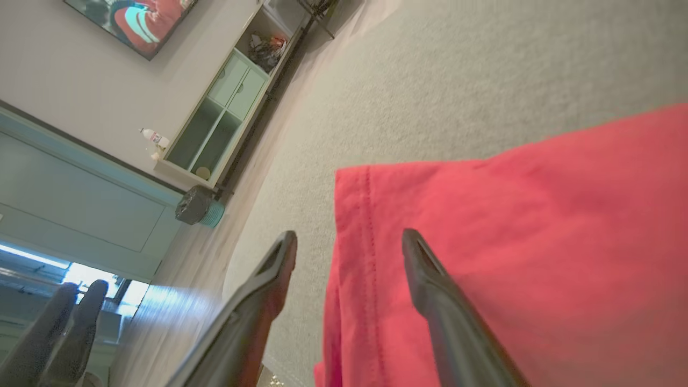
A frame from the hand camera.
camera depth of pixel 303,275: 226 millimetres.
3D dist pixel 633,98 to pixel 255,306: 166 millimetres.
depth offset pixel 162,136 relative to pixel 255,306: 2082 millimetres.
farther-by pixel 633,98 vs pixel 248,295: 29 millimetres.
distance pixel 105,32 to pixel 162,136: 803 millimetres.
